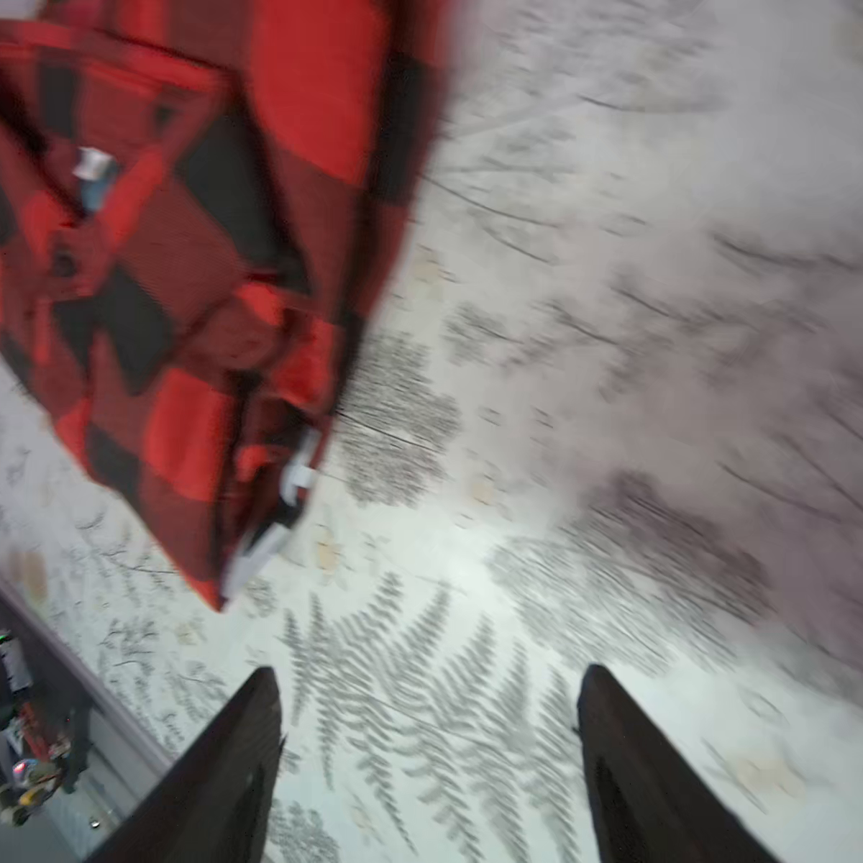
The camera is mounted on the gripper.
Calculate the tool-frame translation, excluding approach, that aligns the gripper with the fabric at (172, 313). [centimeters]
left: 8.7; up: 4.3

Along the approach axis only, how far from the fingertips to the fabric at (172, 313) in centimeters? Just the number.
10.4

